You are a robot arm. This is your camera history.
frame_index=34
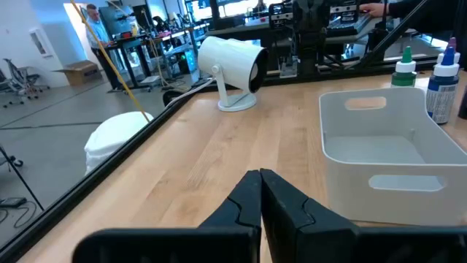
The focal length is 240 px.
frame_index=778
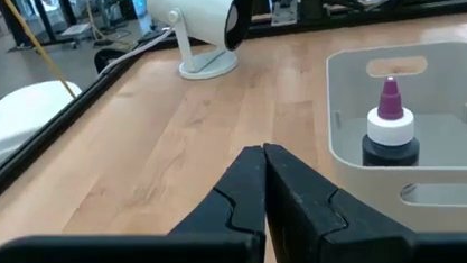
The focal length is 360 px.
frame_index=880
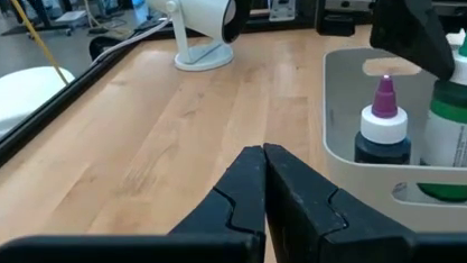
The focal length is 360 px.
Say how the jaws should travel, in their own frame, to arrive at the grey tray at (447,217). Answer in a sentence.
Move 134 millimetres to the right, 103 millimetres down and 97 millimetres forward.
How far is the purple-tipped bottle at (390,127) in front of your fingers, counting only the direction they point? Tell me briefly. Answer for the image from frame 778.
About 113 millimetres.
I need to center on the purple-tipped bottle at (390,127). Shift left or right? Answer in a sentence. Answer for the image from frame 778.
Pretty sure it's right.
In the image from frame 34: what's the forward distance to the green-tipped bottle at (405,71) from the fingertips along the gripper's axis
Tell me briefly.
Estimated 329 millimetres.
